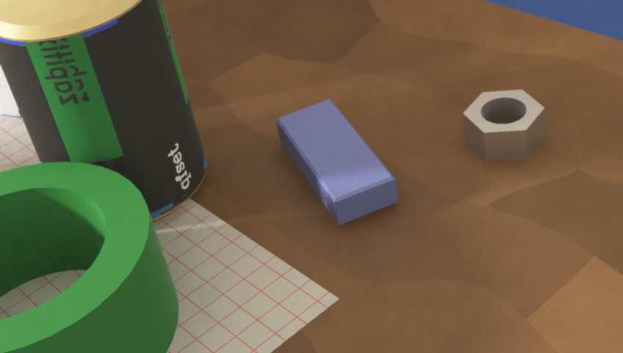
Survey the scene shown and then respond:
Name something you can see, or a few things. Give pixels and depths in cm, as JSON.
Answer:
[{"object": "nut", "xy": [507, 135], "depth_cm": 45.5}]

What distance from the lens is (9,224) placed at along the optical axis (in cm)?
43.2

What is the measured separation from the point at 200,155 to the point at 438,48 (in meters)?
0.15

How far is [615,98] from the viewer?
48.8cm

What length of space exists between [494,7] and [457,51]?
0.155ft

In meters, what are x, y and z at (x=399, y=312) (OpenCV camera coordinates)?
(0.035, 0.054, 0.402)

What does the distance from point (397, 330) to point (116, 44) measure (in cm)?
16.1

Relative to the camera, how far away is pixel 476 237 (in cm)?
42.8

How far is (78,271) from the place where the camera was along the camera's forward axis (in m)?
0.45

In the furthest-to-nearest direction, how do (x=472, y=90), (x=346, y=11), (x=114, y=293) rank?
(x=346, y=11) > (x=472, y=90) > (x=114, y=293)

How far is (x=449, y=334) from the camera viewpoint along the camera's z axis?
1.275ft

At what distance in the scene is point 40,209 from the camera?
431 millimetres

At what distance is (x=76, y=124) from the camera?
42.7 centimetres

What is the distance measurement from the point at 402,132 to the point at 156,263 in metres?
0.15

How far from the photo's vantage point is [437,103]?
0.51m

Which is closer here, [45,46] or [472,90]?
[45,46]

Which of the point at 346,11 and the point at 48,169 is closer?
the point at 48,169

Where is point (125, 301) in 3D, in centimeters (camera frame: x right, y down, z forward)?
(-6.8, 4.6, 37.3)
